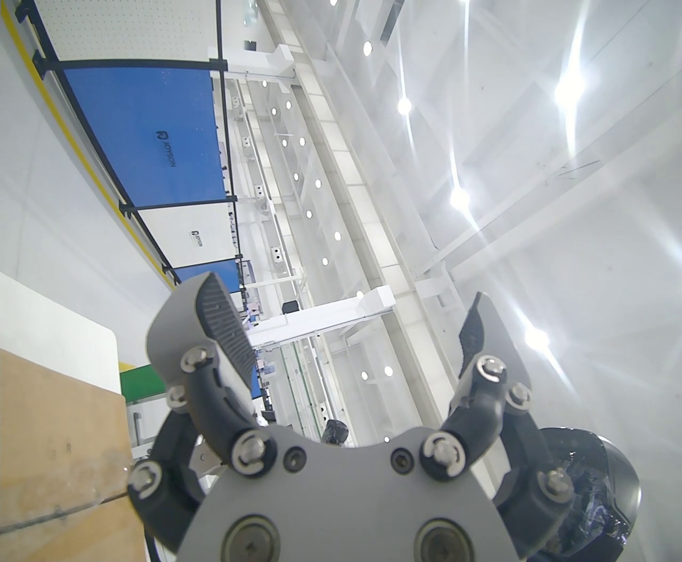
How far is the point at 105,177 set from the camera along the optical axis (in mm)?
2183

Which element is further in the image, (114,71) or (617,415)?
(617,415)

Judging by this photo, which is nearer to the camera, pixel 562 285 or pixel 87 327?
pixel 87 327

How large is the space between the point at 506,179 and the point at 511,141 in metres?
0.52

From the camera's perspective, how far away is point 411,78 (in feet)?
14.68

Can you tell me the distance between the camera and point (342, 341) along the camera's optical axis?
714.8 cm

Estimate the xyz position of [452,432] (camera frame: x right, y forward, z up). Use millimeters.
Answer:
(27, 65, -40)

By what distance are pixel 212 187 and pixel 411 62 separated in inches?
169.00

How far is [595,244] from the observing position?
9.940 ft

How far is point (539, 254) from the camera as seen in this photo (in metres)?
3.58

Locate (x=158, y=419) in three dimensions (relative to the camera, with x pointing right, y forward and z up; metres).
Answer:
(-1.828, 2.334, -1.331)

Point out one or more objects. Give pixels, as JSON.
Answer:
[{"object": "box", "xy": [57, 425]}]

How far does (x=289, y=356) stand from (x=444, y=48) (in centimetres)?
732.4

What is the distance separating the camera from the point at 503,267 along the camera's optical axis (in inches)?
158.51

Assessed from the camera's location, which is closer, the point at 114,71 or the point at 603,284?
the point at 114,71

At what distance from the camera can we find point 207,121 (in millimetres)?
2000

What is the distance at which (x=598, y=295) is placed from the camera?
3.10 m

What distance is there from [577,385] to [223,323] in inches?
195.98
